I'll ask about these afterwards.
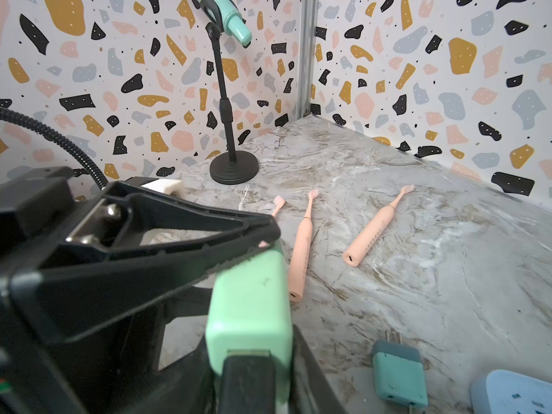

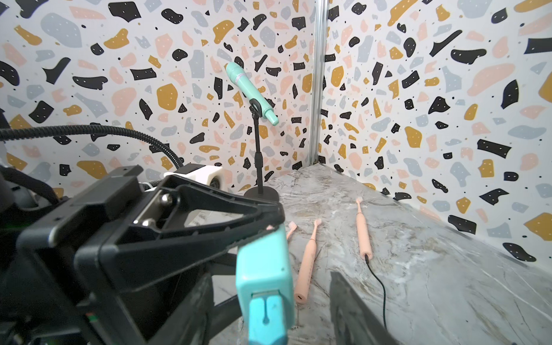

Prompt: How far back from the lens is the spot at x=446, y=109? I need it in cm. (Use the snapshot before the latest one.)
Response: 51.1 cm

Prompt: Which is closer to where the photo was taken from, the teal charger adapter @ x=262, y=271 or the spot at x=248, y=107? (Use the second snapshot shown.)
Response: The teal charger adapter @ x=262, y=271

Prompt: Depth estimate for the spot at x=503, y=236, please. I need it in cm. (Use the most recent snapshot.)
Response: 46.7 cm

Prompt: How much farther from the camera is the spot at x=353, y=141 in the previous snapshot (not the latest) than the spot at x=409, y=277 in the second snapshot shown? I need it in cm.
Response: 21.7 cm

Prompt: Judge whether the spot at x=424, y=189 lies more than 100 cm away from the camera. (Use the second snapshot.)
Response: No

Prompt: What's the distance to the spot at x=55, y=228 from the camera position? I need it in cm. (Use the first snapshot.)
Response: 6.9 cm

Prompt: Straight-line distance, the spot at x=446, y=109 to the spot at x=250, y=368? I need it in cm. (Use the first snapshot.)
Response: 61.4 cm

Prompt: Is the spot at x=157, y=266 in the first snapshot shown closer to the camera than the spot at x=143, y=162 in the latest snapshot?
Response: Yes

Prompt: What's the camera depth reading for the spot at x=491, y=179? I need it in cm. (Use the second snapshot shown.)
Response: 46.0 cm

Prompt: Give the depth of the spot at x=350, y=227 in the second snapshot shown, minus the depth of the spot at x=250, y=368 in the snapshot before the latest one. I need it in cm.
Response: 46.3 cm

